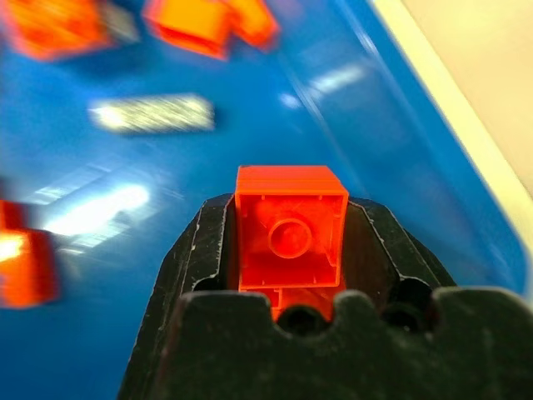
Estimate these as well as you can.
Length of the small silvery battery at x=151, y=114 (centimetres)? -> 5.2 cm
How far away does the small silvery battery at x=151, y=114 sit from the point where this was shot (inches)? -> 5.4 in
